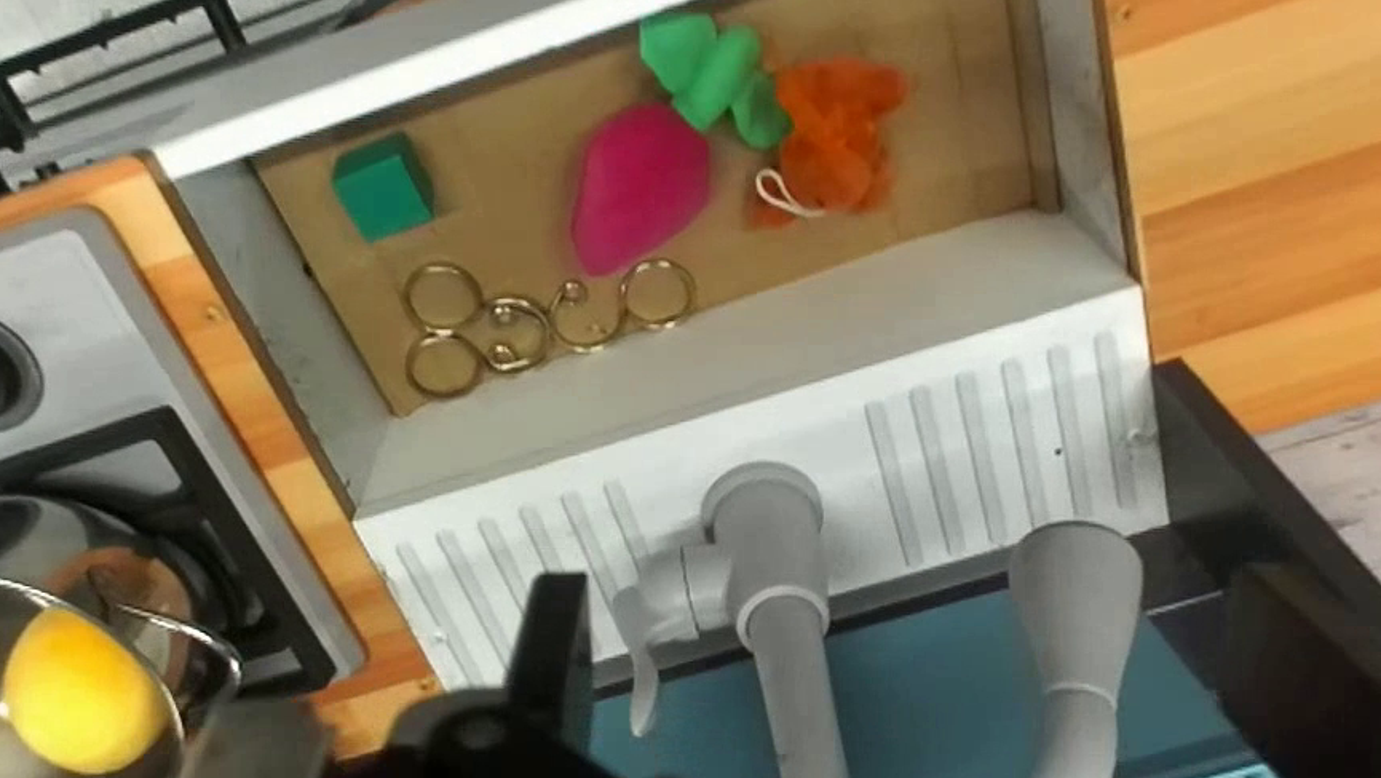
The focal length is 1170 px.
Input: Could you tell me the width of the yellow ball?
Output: 56 mm.
